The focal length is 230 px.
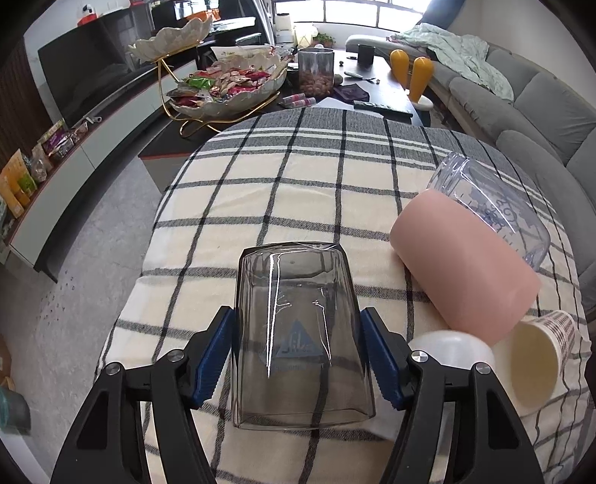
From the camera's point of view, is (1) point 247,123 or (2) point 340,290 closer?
(2) point 340,290

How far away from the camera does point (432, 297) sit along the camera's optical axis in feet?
0.438

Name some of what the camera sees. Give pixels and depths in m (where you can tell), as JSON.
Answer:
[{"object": "paper cup", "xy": [534, 354]}, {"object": "pink cup", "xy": [462, 267], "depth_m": 0.111}, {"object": "clear plastic jar", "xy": [489, 207]}, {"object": "smoky clear glass cup", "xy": [300, 335]}, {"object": "white cup", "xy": [451, 345], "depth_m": 0.087}]

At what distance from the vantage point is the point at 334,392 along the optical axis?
0.080 m

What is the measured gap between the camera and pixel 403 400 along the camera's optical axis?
5.6cm

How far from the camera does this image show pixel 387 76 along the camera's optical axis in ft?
2.493

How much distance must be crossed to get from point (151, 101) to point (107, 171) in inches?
22.93

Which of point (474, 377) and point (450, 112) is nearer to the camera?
point (474, 377)

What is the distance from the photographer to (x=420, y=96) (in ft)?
2.931

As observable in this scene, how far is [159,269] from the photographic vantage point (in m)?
0.177

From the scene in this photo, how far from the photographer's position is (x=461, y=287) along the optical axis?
10.9cm

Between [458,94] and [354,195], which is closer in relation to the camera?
[354,195]

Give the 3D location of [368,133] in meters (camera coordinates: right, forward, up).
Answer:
(0.093, 0.277, 0.145)

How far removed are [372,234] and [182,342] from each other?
0.567ft

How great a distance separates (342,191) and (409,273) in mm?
99

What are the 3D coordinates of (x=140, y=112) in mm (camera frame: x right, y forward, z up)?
(-1063, 1125, 896)

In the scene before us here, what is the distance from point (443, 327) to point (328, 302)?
0.361 ft

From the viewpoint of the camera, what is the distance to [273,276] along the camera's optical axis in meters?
0.111
